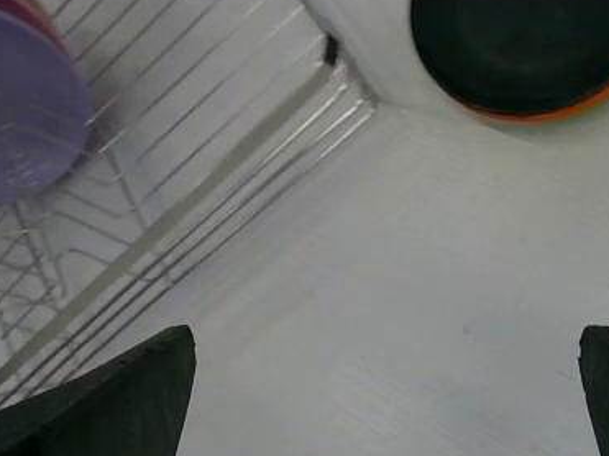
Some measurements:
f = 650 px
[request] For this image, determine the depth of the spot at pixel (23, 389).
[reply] 56.5 cm
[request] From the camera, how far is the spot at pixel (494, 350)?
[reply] 36.6 cm
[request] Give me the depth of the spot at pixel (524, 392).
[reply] 35.3 cm
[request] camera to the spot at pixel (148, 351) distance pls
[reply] 12.9 cm
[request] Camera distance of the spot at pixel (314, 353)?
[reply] 42.9 cm
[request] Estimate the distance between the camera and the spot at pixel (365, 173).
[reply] 42.9 cm
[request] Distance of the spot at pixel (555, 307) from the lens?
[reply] 35.1 cm
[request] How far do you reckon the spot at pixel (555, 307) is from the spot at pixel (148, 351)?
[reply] 28.2 cm
